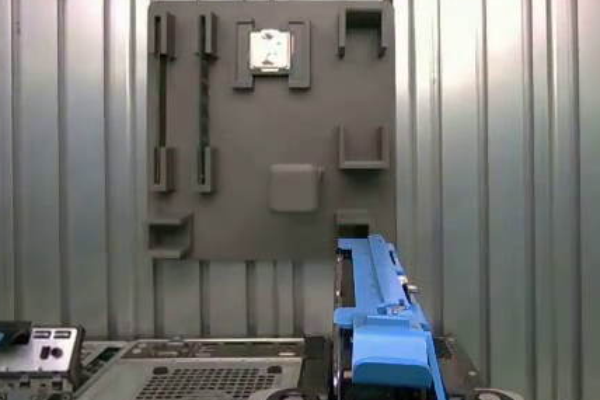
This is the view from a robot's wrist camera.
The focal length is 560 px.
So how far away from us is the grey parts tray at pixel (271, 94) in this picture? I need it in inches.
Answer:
Approx. 18.3 inches
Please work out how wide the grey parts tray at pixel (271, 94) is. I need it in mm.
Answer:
Approx. 200 millimeters
